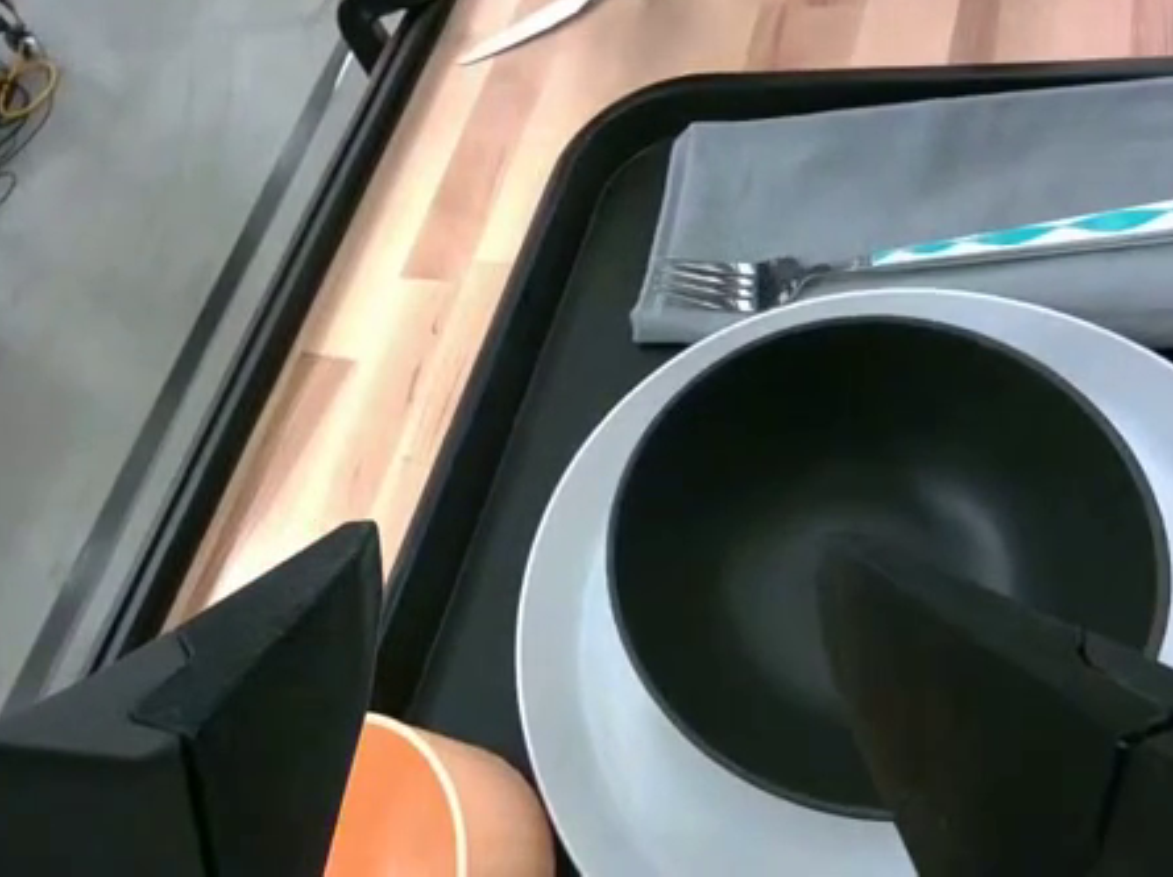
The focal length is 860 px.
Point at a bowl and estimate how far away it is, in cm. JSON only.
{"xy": [879, 441], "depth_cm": 30.9}
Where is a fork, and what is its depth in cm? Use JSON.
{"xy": [715, 285], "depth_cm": 38.8}
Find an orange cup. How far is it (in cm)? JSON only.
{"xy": [404, 796], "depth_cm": 32.1}
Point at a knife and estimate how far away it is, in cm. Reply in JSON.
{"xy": [562, 9], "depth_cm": 53.2}
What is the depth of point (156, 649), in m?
0.071
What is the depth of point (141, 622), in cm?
42.6
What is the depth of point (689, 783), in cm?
30.1
